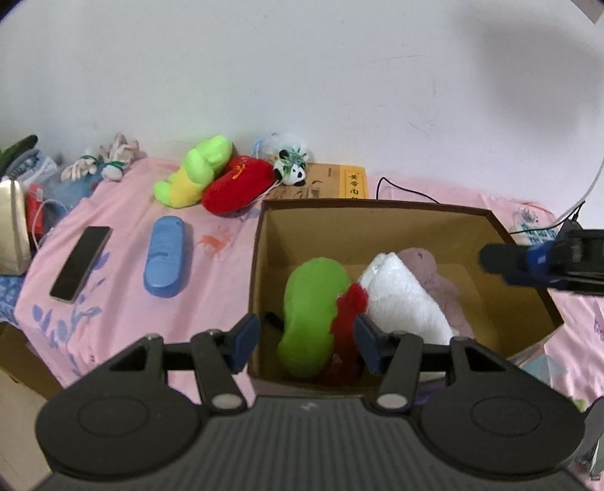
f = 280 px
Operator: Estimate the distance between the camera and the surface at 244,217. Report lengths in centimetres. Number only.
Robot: 49.0
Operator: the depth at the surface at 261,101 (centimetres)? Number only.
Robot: 50.6
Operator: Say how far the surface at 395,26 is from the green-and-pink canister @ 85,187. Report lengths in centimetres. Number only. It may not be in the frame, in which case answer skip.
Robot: skip
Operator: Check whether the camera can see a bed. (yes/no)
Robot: yes
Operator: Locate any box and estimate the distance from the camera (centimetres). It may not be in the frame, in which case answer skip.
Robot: 377,223, 35.0 centimetres
